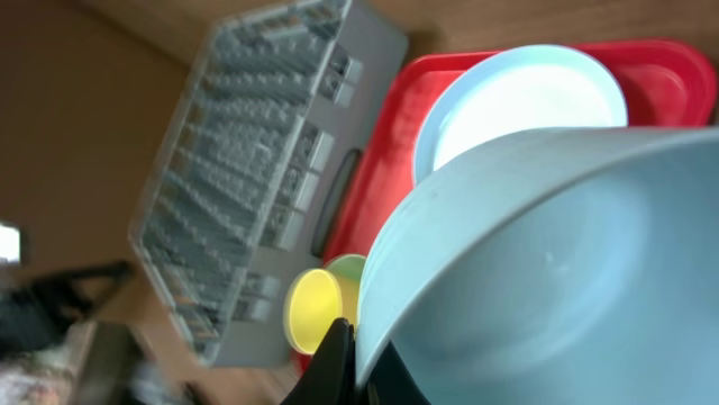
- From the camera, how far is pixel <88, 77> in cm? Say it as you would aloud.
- Eighty centimetres
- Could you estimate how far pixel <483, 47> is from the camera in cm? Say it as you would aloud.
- Thirty-nine centimetres
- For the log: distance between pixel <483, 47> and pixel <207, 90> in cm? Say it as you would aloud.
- Sixty-four centimetres
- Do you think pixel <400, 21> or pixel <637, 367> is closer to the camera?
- Pixel <637, 367>
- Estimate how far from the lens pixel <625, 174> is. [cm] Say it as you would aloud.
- Eleven centimetres
